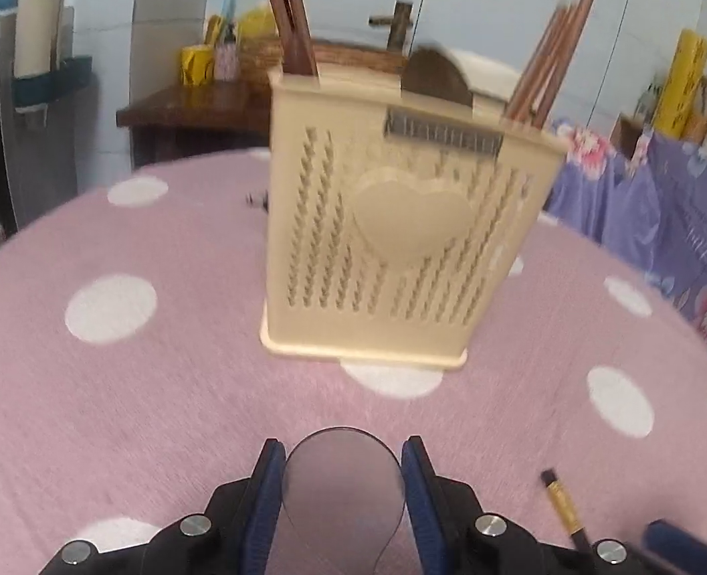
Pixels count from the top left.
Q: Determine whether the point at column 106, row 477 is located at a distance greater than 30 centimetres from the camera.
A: No.
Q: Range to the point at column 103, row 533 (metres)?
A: 0.130 metres.
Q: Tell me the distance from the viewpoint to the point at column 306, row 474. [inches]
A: 4.4 inches.
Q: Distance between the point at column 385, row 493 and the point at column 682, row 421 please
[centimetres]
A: 31.4 centimetres.
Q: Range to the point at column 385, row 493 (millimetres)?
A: 106 millimetres.
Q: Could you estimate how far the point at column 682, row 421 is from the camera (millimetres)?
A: 253 millimetres.
